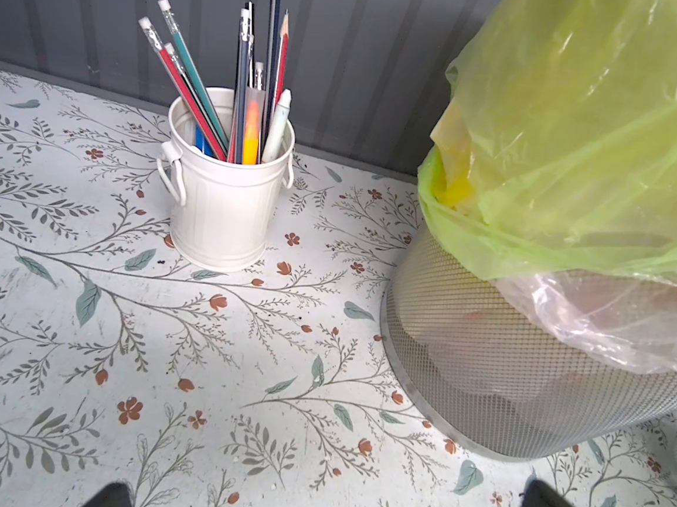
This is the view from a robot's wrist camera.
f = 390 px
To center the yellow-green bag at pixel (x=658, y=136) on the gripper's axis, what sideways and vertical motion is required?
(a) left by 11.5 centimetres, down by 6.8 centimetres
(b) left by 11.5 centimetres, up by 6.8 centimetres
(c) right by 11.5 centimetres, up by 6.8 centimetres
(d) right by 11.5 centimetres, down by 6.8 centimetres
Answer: (c)
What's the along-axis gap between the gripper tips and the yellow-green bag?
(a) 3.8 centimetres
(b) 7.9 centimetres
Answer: (b)
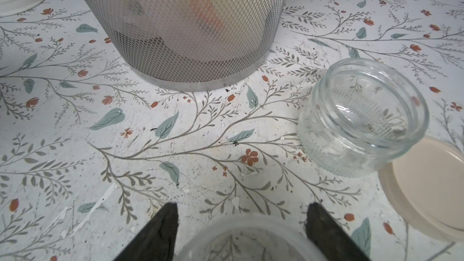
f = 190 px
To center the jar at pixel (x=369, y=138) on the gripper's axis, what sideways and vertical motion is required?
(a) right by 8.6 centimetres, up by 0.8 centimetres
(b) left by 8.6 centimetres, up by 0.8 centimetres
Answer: (a)
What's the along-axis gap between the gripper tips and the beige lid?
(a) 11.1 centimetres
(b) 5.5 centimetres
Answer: (b)
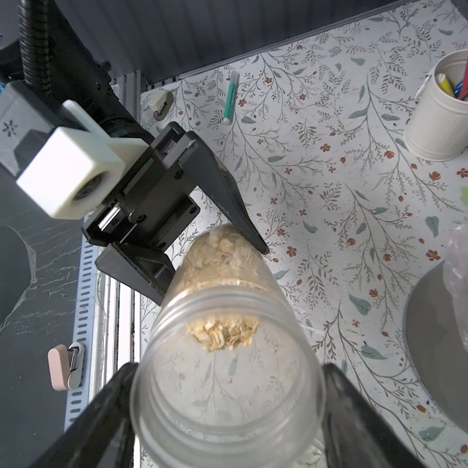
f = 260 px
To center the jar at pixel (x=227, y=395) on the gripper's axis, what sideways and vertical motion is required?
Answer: left by 0.2 centimetres, down by 0.4 centimetres
